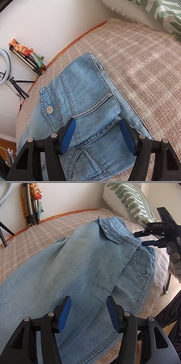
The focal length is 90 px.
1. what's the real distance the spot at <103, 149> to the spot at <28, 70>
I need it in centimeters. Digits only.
63.1
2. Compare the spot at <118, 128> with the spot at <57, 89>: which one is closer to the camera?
spot at <118, 128>
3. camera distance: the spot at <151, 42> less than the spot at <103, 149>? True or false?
False
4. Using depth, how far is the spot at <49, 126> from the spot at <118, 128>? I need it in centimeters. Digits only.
15.0
